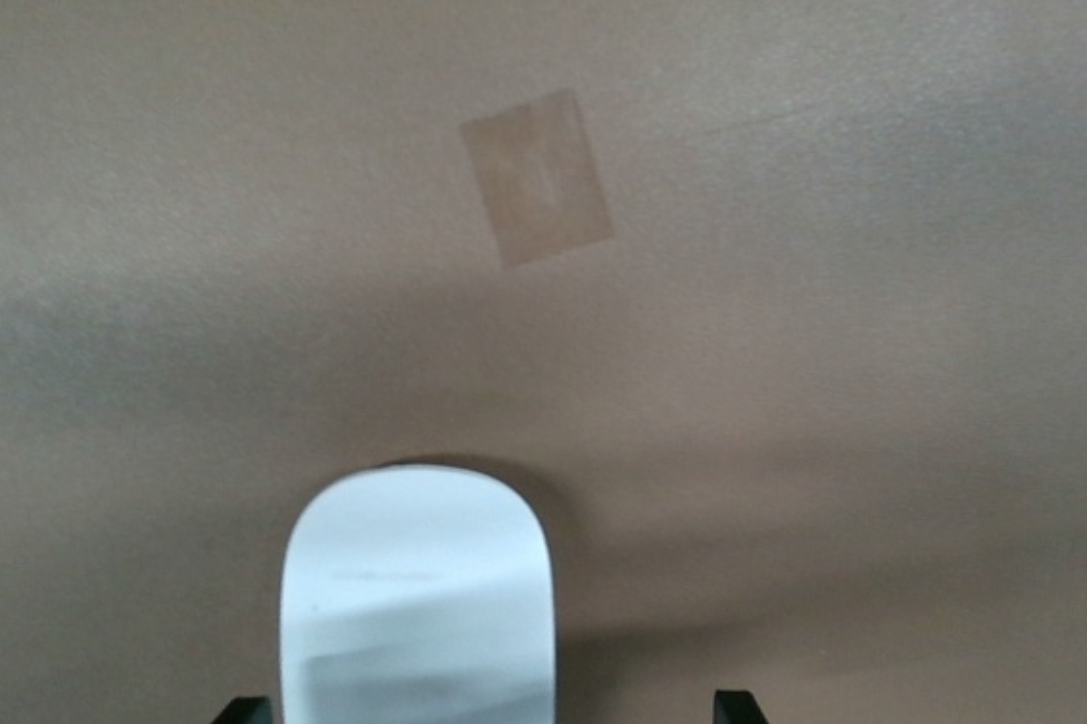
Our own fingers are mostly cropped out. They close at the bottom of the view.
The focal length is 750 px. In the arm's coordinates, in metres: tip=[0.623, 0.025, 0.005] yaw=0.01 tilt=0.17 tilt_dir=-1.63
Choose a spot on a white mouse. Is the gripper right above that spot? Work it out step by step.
White mouse: pixel (415, 580)
Going straight down, the gripper lands at: (497, 708)
Gap right in the image ~ -0.016 m
Gap up in the image ~ 0.030 m
Image right, in the arm's axes = (cos(yaw), sin(yaw)) = (cos(0.01), sin(0.01)) = (1.000, 0.010)
Image up, in the arm's axes = (-sin(yaw), cos(yaw)) = (-0.010, 1.000)
Move = gap right * image right + gap up * image up = -0.016 * (1.000, 0.010) + 0.030 * (-0.010, 1.000) = (-0.016, 0.030) m
Goal = tip + move = (0.623, 0.025) + (-0.016, 0.030) = (0.607, 0.055) m
Distance to move = sqrt((-0.016)**2 + 0.030**2) = 0.034 m
Lined up (within 0.02 m)? 0.034 >= 0.02, so no
